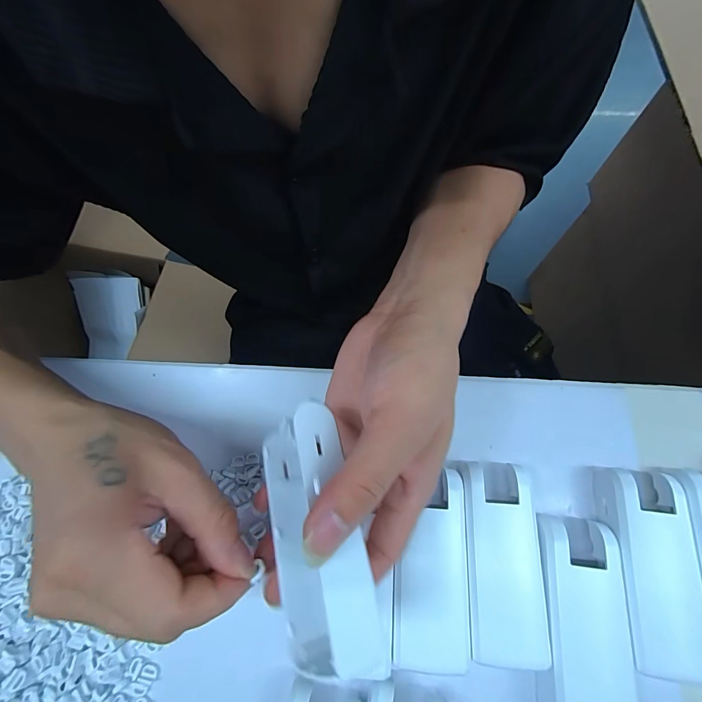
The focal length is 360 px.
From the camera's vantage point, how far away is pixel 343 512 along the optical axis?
0.14 m

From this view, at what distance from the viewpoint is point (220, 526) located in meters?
0.17

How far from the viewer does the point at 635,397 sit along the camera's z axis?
26.6cm

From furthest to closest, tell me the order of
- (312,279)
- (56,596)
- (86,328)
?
(86,328) → (312,279) → (56,596)

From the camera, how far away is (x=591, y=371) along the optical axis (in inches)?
28.11

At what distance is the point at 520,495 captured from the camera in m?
0.23

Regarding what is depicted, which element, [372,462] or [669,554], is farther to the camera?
[669,554]

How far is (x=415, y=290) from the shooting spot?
20.2cm

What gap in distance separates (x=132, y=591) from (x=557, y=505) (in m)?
0.25

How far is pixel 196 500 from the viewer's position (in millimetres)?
170

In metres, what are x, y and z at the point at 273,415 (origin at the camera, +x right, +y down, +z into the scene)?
(-0.060, 0.049, 0.278)

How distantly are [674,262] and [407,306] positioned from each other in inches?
23.95

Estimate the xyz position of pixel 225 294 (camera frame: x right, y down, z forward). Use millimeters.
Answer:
(-250, -112, 720)

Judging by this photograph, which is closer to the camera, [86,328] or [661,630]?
[661,630]

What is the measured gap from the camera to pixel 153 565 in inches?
5.72

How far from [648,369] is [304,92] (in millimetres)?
656

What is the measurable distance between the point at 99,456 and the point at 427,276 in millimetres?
187

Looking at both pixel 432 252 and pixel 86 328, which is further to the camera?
pixel 86 328

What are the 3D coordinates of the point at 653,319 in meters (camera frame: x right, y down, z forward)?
(0.491, -0.050, 0.587)

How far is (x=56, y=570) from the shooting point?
0.443 ft

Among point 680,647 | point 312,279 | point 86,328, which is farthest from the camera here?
point 86,328

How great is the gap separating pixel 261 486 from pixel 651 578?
0.26 metres

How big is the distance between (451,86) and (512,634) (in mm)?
321
